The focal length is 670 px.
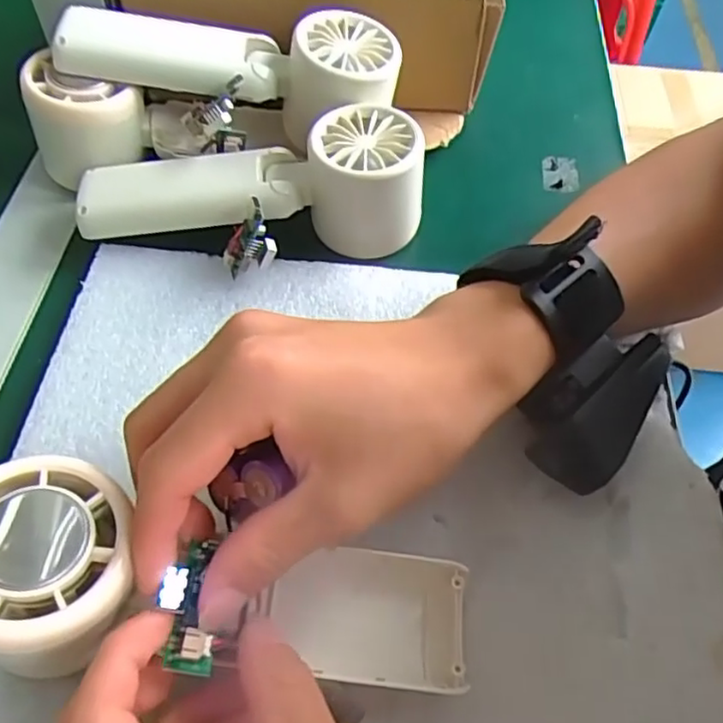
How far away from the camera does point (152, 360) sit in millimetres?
293

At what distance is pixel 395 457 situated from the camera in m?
0.195

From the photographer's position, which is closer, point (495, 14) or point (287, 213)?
point (287, 213)

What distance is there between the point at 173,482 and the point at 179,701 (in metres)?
0.074

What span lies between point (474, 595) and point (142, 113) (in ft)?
0.912

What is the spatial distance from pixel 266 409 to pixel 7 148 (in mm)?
297

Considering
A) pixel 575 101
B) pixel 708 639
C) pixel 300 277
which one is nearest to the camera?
pixel 708 639

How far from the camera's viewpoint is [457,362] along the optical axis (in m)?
0.212

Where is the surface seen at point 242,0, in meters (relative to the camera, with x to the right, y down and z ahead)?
(-0.063, -0.190, 0.351)

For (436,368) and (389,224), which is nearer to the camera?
(436,368)

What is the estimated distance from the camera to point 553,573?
24.8 cm

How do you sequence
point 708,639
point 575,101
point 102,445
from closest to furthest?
point 708,639, point 102,445, point 575,101

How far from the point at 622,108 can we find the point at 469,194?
975 millimetres

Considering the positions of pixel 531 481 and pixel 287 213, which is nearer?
pixel 531 481

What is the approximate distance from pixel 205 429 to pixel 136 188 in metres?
0.182

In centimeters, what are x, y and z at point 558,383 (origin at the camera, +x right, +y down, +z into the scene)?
(7.5, 0.8, 25.1)

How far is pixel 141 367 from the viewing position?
29.0cm

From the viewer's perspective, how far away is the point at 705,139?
0.318m

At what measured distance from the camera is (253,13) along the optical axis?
0.358 meters

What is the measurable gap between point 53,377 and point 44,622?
13.0 cm

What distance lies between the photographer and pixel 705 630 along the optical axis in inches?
9.35

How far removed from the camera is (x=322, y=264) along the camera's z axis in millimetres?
323

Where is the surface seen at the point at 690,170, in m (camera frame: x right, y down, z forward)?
(0.148, -0.086, 0.299)
